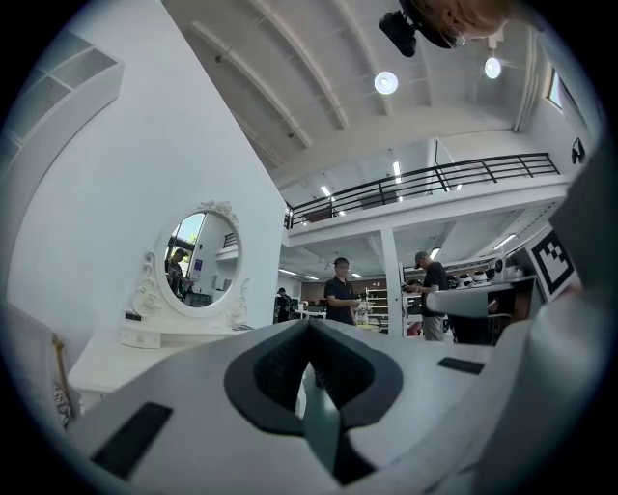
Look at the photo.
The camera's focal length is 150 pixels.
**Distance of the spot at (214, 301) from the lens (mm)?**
around 745 millimetres

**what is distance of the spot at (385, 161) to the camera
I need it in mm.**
around 4318 millimetres

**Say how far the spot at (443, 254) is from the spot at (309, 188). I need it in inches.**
around 203.7 inches

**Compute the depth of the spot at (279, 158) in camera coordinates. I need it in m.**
around 5.021 metres

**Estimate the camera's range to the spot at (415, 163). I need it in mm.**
around 4036 millimetres

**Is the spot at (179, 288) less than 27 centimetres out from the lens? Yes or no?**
no

